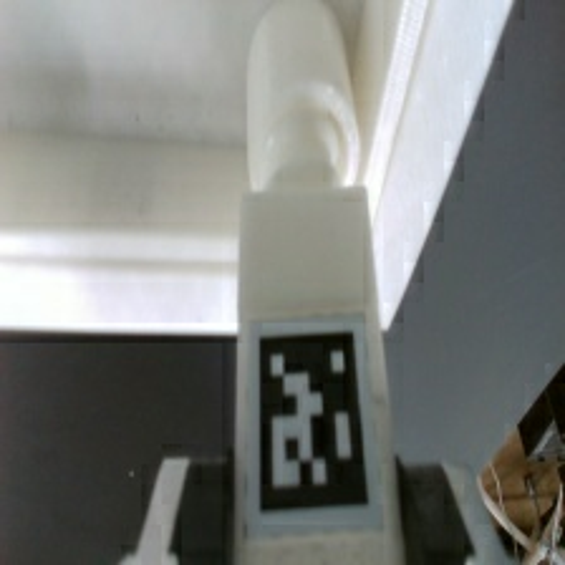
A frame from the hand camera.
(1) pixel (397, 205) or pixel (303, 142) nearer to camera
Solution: pixel (303, 142)
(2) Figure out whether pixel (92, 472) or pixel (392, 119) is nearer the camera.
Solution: pixel (392, 119)
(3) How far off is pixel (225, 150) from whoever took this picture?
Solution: 5.7 in
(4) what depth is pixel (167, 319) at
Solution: 5.5 in
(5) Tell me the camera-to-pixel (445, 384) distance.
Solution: 9.7 in
